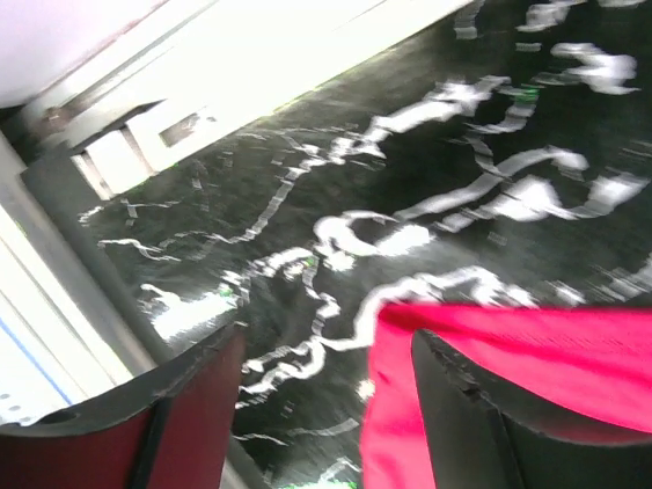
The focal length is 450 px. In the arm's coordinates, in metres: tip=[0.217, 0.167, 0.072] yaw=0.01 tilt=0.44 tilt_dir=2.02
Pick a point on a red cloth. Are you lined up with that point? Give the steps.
Red cloth: at (623, 367)
Where the gripper would land: (355, 263)
Offset right in the image ~ 0.122 m
Offset up in the image ~ -0.036 m
Image right, in the arm's axes = (cos(yaw), sin(yaw)) = (cos(0.01), sin(0.01)) = (1.000, 0.010)
Image up, in the arm's axes = (-sin(yaw), cos(yaw)) = (-0.010, 1.000)
Move = offset right * image right + offset up * image up = 0.122 * (1.000, 0.010) + (-0.036) * (-0.010, 1.000) = (0.122, -0.035) m
New position = tip + move = (0.217, 0.167) + (0.122, -0.035) = (0.339, 0.132) m
Length of the move = sqrt(0.122**2 + (-0.035)**2) = 0.127 m
Lined up (within 0.02 m)? 0.127 >= 0.02, so no
